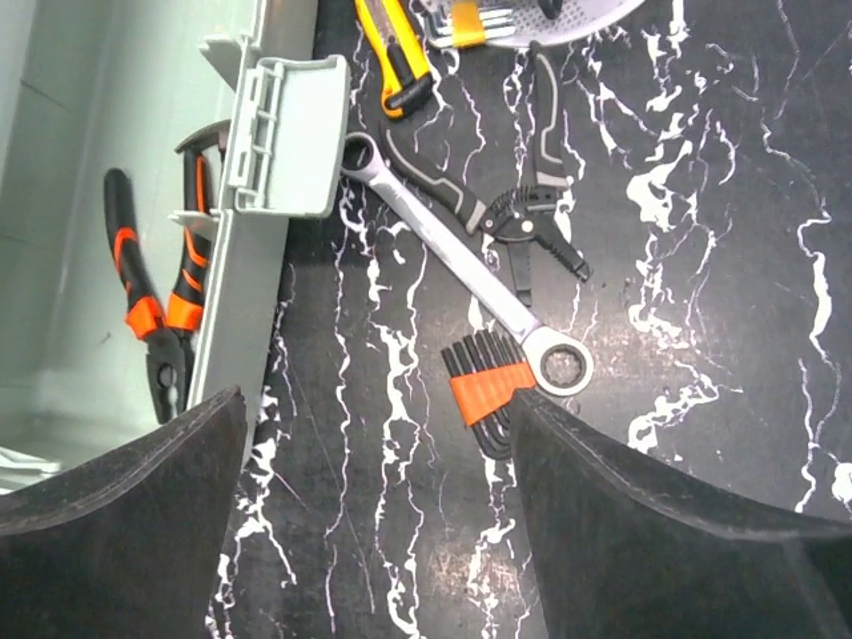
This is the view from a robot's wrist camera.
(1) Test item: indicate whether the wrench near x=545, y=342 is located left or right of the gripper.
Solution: right
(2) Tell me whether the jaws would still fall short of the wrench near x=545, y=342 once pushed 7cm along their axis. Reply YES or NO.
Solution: YES
